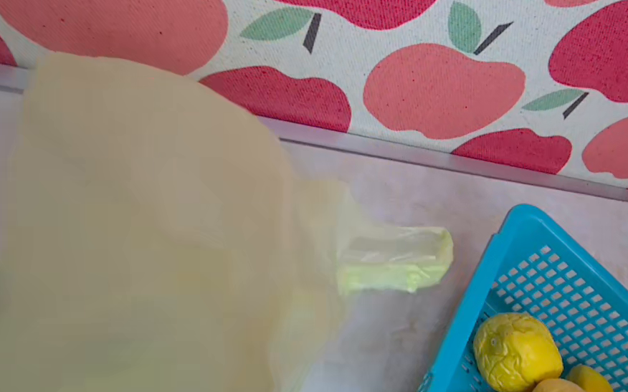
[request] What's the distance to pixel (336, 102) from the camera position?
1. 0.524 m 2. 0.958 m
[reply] 1
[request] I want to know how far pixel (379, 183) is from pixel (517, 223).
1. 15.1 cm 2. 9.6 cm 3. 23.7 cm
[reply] 1
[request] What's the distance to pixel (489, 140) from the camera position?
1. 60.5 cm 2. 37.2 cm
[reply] 1
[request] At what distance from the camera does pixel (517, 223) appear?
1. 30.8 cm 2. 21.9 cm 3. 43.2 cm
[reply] 3
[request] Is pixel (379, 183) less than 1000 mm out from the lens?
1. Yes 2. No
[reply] 1
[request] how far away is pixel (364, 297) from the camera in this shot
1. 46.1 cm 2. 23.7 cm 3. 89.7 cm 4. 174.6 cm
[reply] 1
